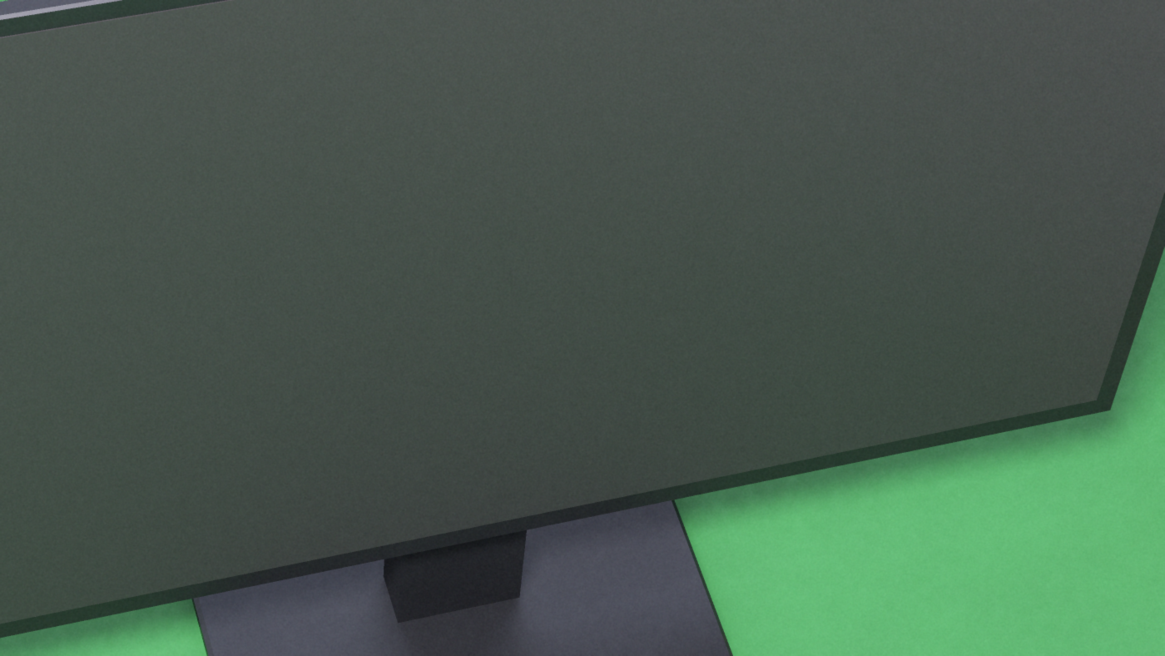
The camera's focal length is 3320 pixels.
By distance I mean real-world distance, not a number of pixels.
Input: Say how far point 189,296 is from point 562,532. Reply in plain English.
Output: Around 0.32m, point to point.
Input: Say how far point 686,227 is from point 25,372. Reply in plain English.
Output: Around 0.25m, point to point.
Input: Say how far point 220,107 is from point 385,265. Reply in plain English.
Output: Around 0.12m, point to point.
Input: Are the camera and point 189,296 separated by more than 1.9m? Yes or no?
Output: no
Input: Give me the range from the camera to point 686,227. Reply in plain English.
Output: 1.26m from the camera.
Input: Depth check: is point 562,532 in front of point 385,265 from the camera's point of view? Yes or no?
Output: no
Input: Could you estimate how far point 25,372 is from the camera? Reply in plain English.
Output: Depth: 1.21m.
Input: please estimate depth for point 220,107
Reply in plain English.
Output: 1.13m, roughly.
